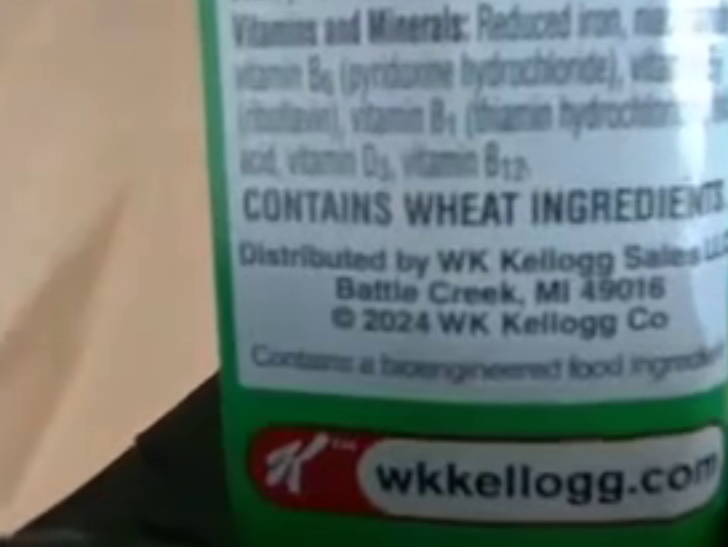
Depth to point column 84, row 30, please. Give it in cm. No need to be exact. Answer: 35 centimeters from the camera.
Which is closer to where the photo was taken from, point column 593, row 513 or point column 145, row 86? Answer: Point column 593, row 513, by the look of it.
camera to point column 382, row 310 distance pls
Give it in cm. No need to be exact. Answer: Looks like 6 centimeters.
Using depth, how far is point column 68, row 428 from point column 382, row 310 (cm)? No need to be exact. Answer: 23 centimeters
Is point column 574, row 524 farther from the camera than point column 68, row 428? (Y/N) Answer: N.
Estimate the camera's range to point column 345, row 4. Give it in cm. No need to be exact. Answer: About 6 centimeters from the camera.
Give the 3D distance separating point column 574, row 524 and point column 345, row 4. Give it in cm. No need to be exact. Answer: 4 centimeters
